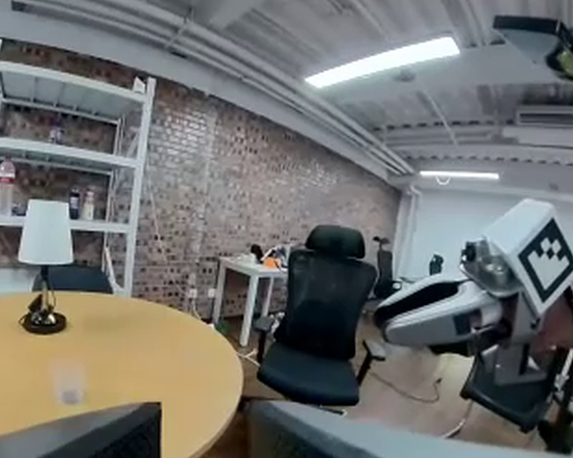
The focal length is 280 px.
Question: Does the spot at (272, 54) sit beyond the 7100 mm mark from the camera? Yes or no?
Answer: no

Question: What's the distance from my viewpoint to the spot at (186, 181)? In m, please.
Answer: 2.621

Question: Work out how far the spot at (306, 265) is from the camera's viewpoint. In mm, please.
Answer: 1753

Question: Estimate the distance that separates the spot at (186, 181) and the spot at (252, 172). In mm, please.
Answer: 863

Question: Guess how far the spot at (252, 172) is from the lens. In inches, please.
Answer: 128.0

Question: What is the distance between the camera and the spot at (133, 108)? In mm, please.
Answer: 1773

